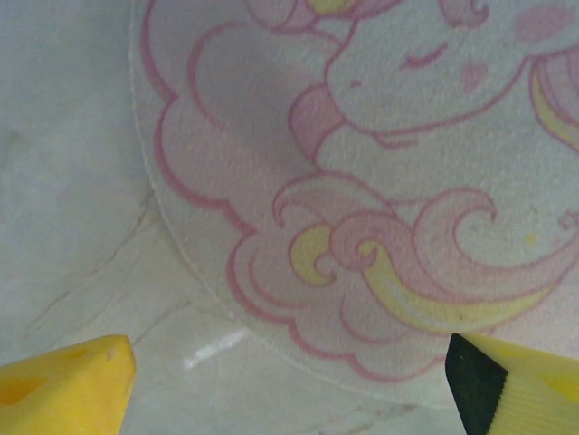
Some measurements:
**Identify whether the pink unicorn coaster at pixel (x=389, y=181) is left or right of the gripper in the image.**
Right

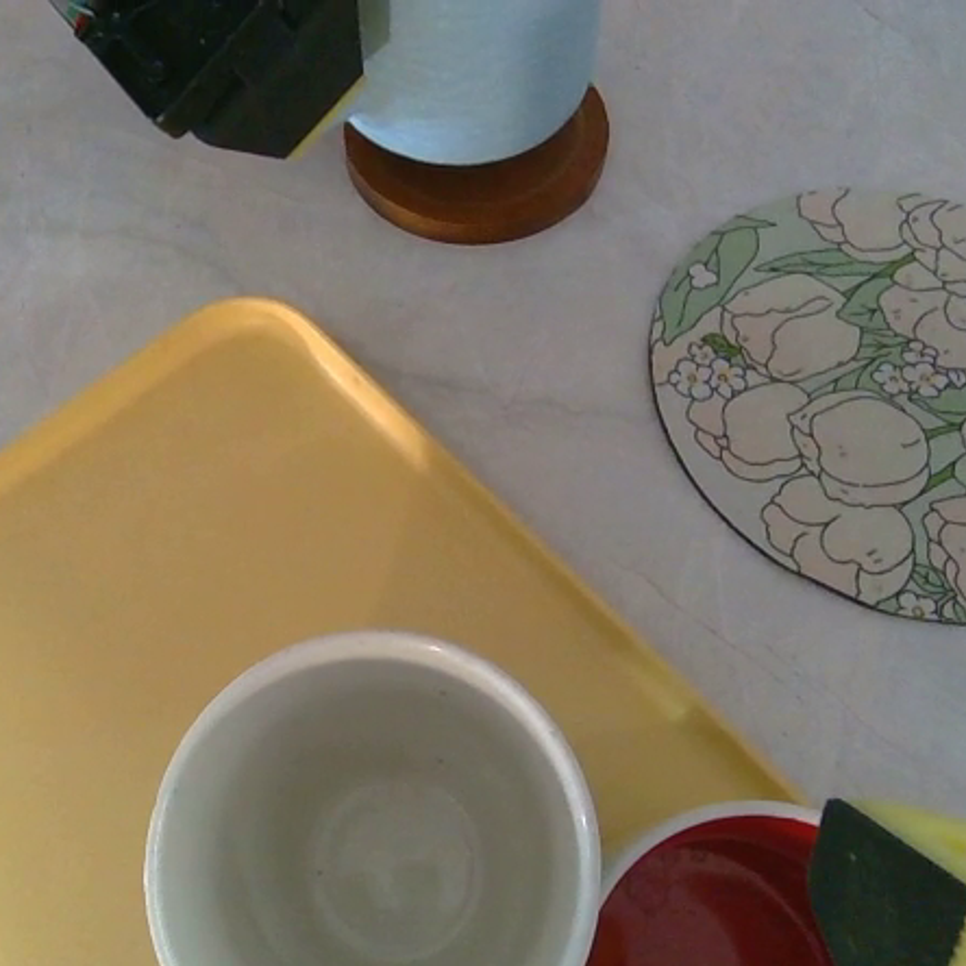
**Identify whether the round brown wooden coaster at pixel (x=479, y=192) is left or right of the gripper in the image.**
Right

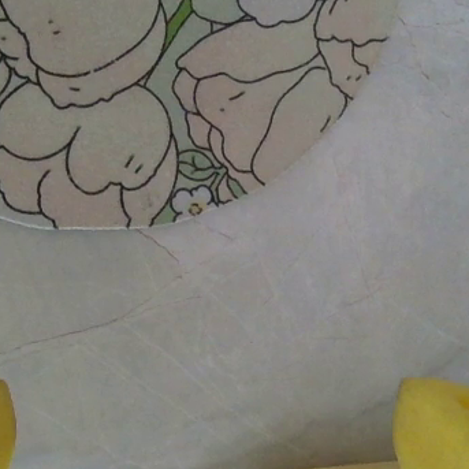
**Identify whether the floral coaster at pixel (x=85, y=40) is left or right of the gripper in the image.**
Left

